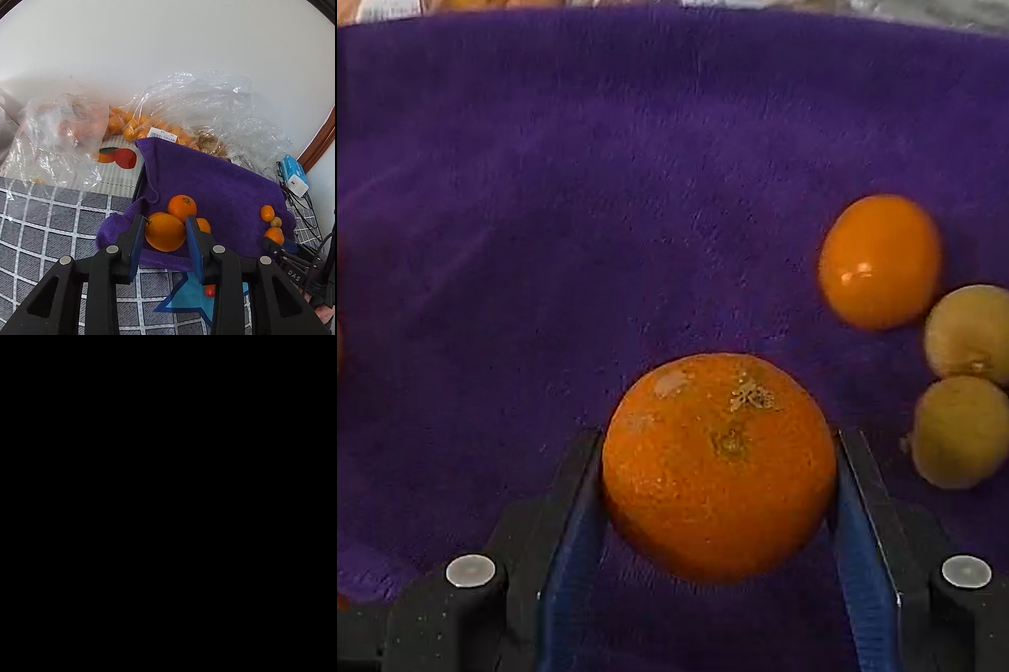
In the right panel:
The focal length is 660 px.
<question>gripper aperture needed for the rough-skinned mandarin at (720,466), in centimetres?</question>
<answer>Approximately 3.9 centimetres.</answer>
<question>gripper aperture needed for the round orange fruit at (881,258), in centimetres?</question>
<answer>Approximately 3.1 centimetres.</answer>
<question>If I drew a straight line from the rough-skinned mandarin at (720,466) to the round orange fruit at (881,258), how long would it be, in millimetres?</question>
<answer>It's about 78 millimetres.</answer>
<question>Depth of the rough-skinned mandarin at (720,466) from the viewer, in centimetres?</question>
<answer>I'd estimate 9.8 centimetres.</answer>
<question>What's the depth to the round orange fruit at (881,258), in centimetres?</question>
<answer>About 15.6 centimetres from the camera.</answer>
